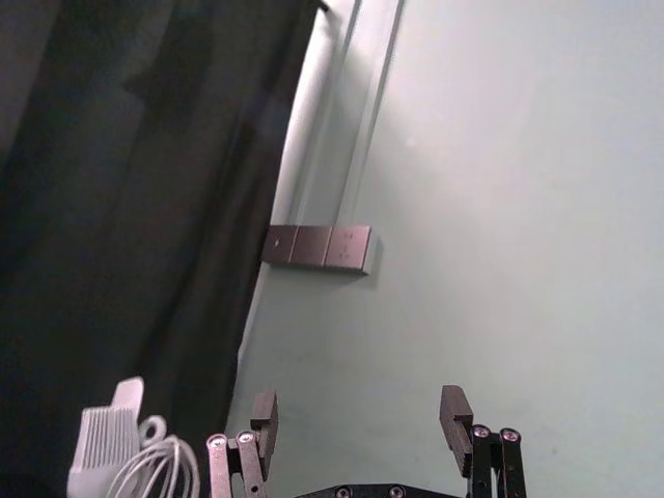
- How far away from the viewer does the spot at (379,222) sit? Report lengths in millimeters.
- 823 millimeters from the camera.
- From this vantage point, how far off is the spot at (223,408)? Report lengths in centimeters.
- About 89.0 centimeters from the camera.
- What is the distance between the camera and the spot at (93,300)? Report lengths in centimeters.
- Somewhere near 70.2 centimeters.
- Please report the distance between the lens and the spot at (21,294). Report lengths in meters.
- Around 0.628 meters.
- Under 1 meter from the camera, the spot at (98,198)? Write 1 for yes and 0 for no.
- 1
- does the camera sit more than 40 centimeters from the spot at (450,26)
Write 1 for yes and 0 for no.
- 1
